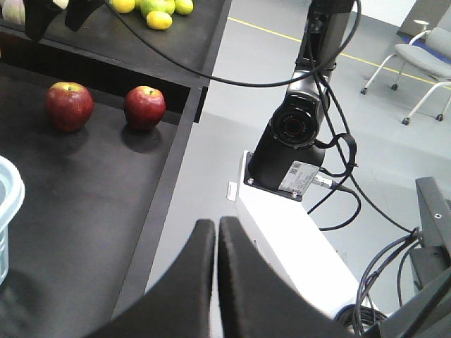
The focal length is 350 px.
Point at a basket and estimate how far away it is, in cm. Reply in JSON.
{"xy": [11, 184], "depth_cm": 35.0}
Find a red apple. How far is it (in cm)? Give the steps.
Pixel: (69, 103)
Opposite edges: (69, 82), (69, 132)
Span in the image = 132 − 82 = 50 px
Actual span ≈ 8.4 cm
Distance = focal length × actual span ÷ span in the image = 350 × 8.4 ÷ 50 = 58.8 cm
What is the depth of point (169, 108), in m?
0.759
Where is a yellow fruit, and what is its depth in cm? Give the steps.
Pixel: (158, 20)
Opposite edges: (146, 20), (172, 20)
Span in the image = 172 − 146 = 26 px
Actual span ≈ 7.7 cm
Distance = focal length × actual span ÷ span in the image = 350 × 7.7 ÷ 26 = 103.7 cm
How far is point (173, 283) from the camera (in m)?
0.077
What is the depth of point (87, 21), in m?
0.988
